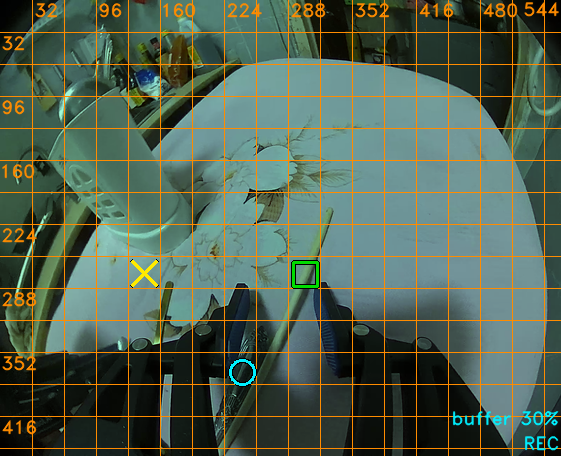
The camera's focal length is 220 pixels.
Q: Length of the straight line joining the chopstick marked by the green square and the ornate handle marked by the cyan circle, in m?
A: 0.069
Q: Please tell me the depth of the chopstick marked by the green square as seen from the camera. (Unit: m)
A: 0.124
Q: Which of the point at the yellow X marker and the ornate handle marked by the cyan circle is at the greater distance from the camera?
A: point at the yellow X marker
